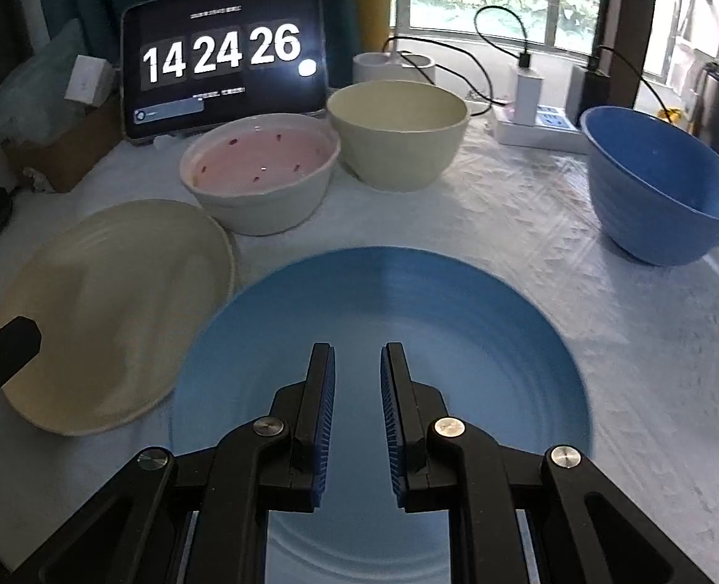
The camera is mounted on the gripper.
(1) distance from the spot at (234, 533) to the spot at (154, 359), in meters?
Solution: 0.189 meters
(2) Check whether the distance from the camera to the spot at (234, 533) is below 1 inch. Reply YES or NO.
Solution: NO
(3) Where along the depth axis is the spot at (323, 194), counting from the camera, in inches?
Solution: 10.7 inches
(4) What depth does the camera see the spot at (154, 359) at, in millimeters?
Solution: 208 millimeters
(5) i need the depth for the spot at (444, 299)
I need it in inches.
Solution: 8.7 inches
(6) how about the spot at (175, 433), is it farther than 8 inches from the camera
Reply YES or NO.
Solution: NO
